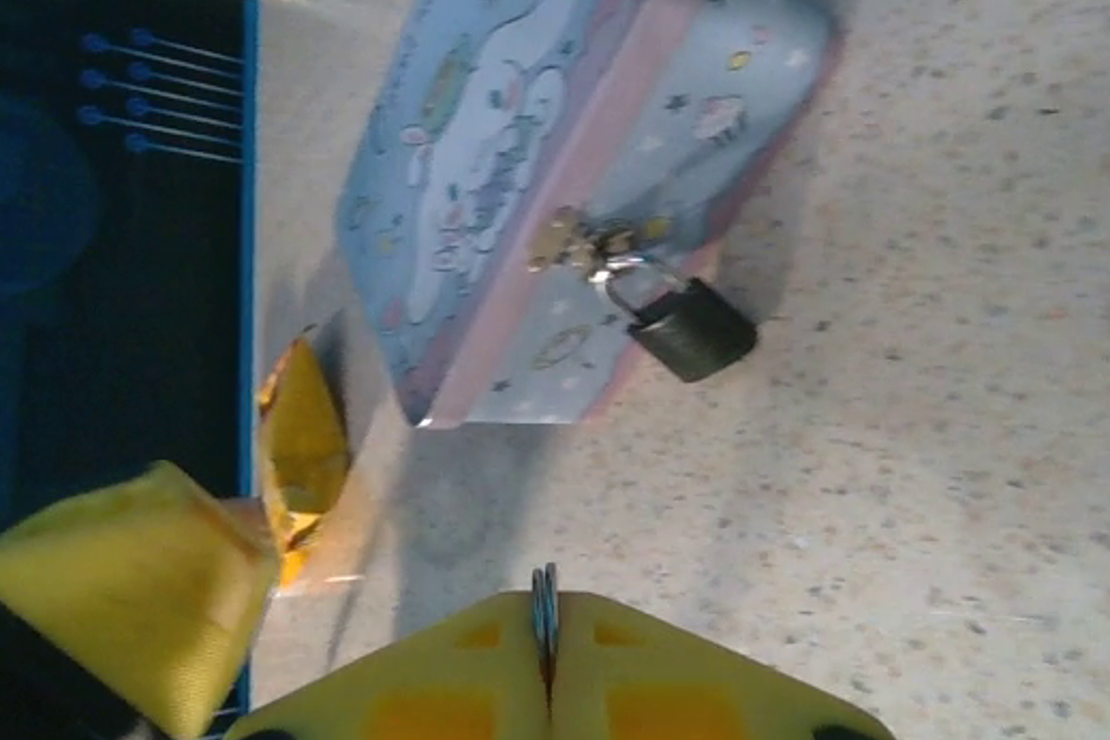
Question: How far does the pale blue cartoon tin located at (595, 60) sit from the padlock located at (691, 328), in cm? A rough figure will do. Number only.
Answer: 8

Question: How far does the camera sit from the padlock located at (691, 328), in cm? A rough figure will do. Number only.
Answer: 25

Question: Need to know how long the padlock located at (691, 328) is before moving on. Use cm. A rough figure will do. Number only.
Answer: 5

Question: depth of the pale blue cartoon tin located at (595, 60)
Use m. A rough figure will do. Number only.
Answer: 0.22

